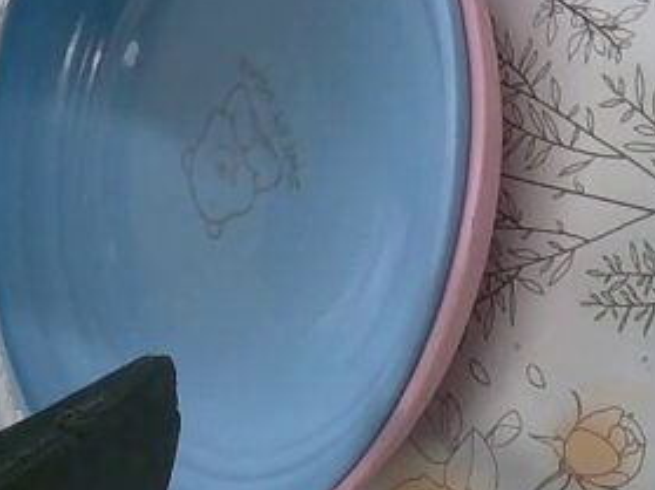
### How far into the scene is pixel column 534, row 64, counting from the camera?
Approx. 20.5cm.

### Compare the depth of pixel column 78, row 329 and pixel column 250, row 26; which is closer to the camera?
Pixel column 250, row 26.

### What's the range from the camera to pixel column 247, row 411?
Approx. 24.9cm.

